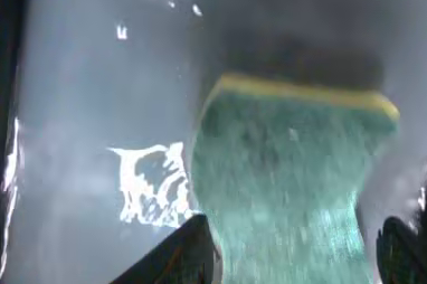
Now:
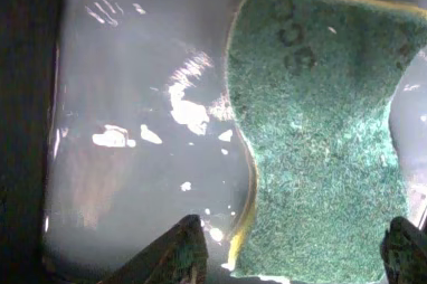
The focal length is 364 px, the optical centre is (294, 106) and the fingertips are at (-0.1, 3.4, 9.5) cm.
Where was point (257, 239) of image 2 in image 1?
out of view
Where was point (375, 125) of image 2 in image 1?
[340, 214]
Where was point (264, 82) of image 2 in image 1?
[227, 178]
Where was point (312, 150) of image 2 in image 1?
[276, 243]
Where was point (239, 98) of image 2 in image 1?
[203, 192]
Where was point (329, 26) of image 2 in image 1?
[292, 127]
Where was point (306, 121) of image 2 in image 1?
[270, 216]
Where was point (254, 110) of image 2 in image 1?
[218, 204]
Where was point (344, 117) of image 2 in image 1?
[309, 210]
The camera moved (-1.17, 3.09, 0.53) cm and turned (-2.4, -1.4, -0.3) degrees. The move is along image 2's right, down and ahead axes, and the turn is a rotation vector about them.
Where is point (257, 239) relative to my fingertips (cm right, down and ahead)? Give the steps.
In image 1: out of view, so can't triangulate
Depth: about 15.4 cm
Right of the camera = (x - centre x) * depth / focal length = (257 - 294) * 15.4 / 364 = -1.6 cm
Down from the camera = (y - centre y) * depth / focal length = (239 - 106) * 15.4 / 364 = 5.6 cm
Offset = (right, down, depth) - fingertips = (-1.6, 5.6, 15.4) - (-0.1, 3.4, 9.5) = (-1.5, 2.2, 5.9) cm
Would the fingertips close on that exact spot? no
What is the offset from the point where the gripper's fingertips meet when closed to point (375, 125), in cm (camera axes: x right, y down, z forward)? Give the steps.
In image 1: (340, 214)
Lens distortion: small
With the camera's turn undone = (340, 214) rotated by (2.4, 1.4, 0.3) degrees = (348, 198)
Parallax in y = 198 - 125 = 73 px
Pixels from centre = 198 - 106 = 92 px
Depth = (focal length * move down - pixels from centre * move ahead) / parallax = (364 * 3.09 - 92 * 0.53) / 73 = (1124.76 - 48.76) / 73 = 1076 / 73 = 14.7 cm
Right of the camera = (x - centre x) * depth / focal length = (375 - 294) * 14.7 / 364 = 3.3 cm
Down from the camera = (y - centre y) * depth / focal length = (125 - 106) * 14.7 / 364 = 0.8 cm
Offset = (right, down, depth) - fingertips = (3.3, 0.8, 14.7) - (-0.1, 3.4, 9.5) = (3.4, -2.6, 5.2) cm
Would the fingertips close on that exact spot? no
